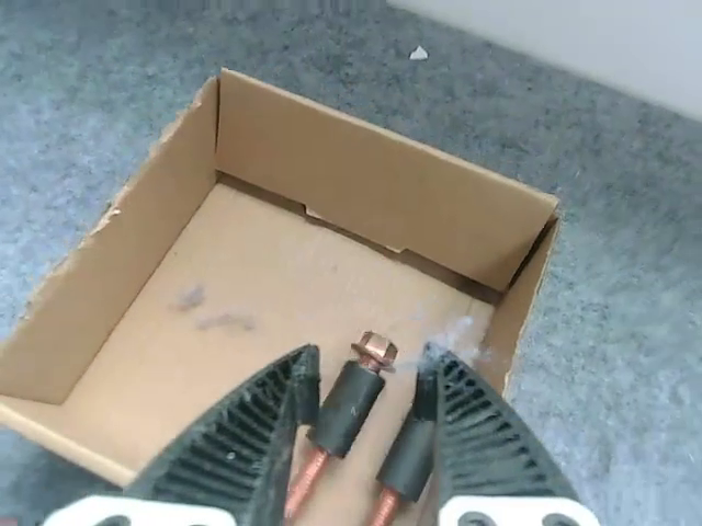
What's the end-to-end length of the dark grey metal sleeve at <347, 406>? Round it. 3 centimetres
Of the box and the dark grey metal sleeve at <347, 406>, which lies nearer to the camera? The dark grey metal sleeve
